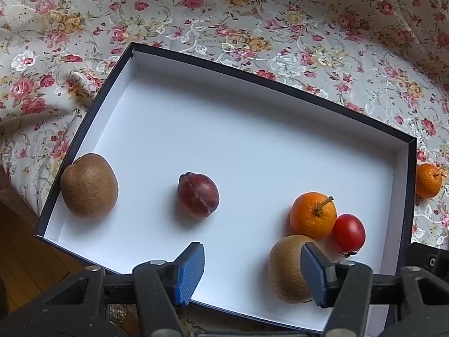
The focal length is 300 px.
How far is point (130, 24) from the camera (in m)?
0.328
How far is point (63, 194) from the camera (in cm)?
21.3
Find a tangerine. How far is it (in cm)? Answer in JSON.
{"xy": [312, 216], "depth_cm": 25.4}
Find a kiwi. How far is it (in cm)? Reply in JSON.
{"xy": [89, 185], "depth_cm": 21.4}
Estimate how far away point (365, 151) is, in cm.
32.0
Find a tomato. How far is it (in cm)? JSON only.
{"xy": [348, 233], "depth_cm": 26.1}
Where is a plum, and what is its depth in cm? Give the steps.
Location: (198, 194)
Edges: (176, 191), (219, 200)
Apparent size = √((219 − 176)² + (200 − 191)²) = 44 px
Physical size ≈ 3.7 cm
Depth = focal length × physical size / apparent size = 300 × 3.7 / 44 = 25.2 cm
